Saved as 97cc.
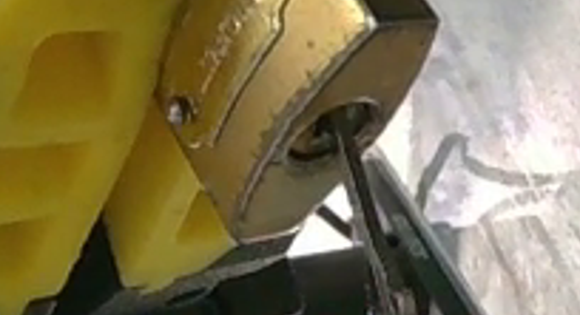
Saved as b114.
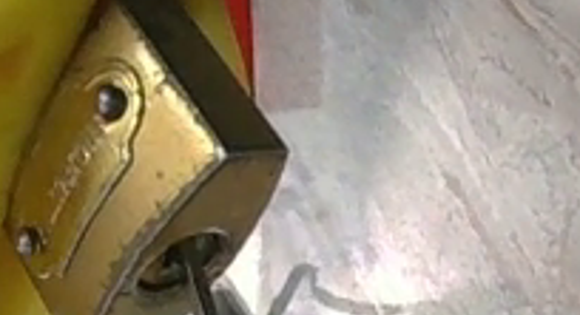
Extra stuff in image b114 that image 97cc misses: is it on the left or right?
right
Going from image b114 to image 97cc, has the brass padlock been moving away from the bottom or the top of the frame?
the bottom
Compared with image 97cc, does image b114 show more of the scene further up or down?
up
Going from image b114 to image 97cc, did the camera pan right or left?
left
